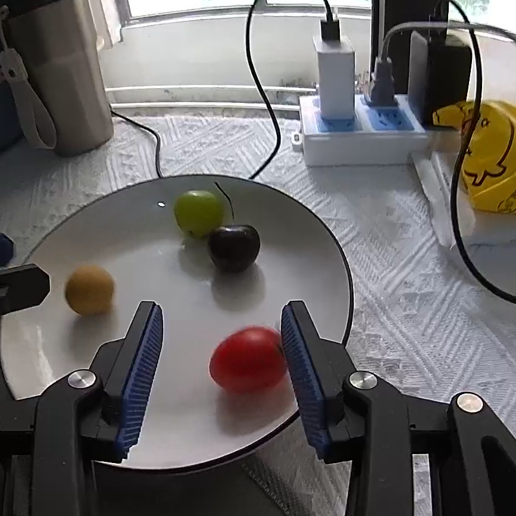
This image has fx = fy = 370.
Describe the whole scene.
A gripper with two dark fingers reaches over a round, dark-rimmed plate holding a few small, rounded, fruit-like items. The plate sits on a textured pale cloth near a window. Behind it are plugged-in chargers and black cables, with a yellow item on the right.
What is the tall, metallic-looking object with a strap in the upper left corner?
It looks like a metal tumbler or bottle with a light-coloured carrying strap.
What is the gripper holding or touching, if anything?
Possibly touching the red fruit, but not gripping it.
